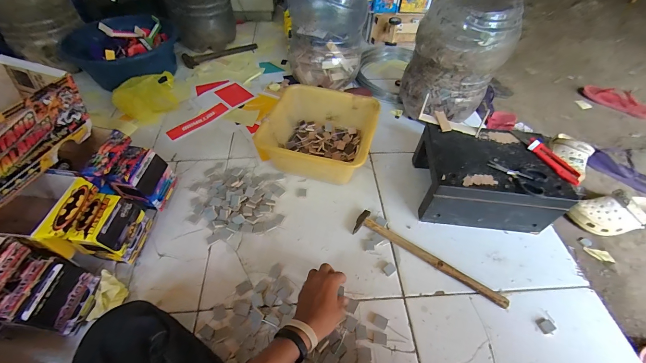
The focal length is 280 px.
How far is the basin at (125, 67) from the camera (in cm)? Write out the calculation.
Edges: (62, 58), (174, 27)
Actual size ≈ 39.4 cm
Size in the image = √((174 − 62)² + (58 − 27)²) = 116 px
Distance = focal length × actual size / size in the image = 280 × 39.4 / 116 = 95.1 cm
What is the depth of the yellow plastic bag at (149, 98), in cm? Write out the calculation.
Edges: (111, 100), (179, 100)
Actual size ≈ 21.5 cm
Size in the image = 179 − 111 = 68 px
Distance = focal length × actual size / size in the image = 280 × 21.5 / 68 = 88.5 cm
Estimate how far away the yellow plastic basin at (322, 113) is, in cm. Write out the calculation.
Edges: (260, 124), (370, 150)
Actual size ≈ 30.2 cm
Size in the image = √((370 − 260)² + (150 − 124)²) = 113 px
Distance = focal length × actual size / size in the image = 280 × 30.2 / 113 = 74.8 cm
